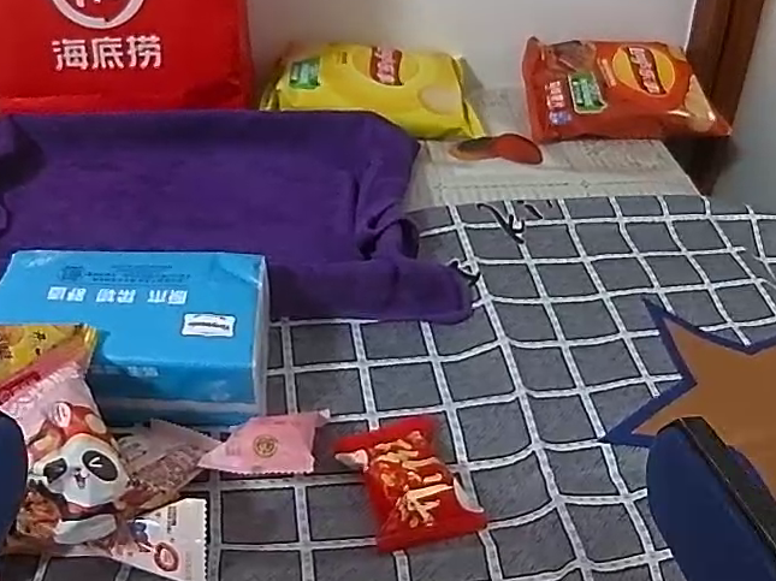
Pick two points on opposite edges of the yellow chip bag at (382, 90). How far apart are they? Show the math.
Physical size ≈ 16.8 cm
Edges: (274, 79), (467, 99)
Size in the image = √((467 - 274)² + (99 - 79)²) = 194 px
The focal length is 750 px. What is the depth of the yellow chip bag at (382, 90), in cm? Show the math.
Distance = focal length · physical size / size in the image = 750 · 16.8 / 194 = 64.9 cm
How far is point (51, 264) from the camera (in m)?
0.404
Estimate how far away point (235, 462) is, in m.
0.324
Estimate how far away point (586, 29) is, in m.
0.705
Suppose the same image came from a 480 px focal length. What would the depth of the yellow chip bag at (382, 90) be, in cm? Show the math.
Distance = focal length · physical size / size in the image = 480 · 16.8 / 194 = 41.6 cm
